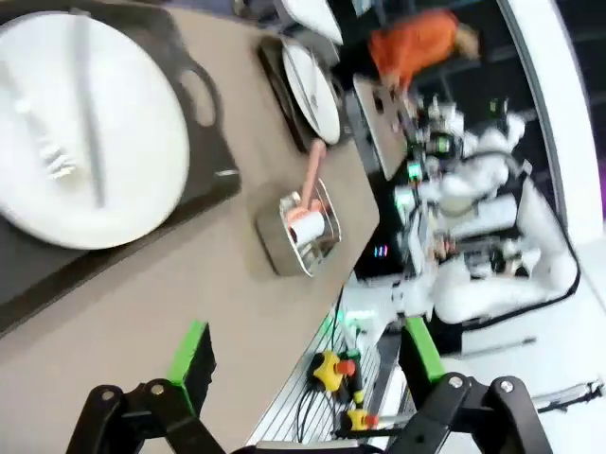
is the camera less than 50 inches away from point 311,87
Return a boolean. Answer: true
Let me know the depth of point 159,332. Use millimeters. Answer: It's roughly 321 millimeters from the lens.
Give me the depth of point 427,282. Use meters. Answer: It's 0.958 meters away.
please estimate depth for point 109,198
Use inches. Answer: Its depth is about 11.4 inches.
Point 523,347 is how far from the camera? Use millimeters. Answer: 2738 millimeters, roughly.
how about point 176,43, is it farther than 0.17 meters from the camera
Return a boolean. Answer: true
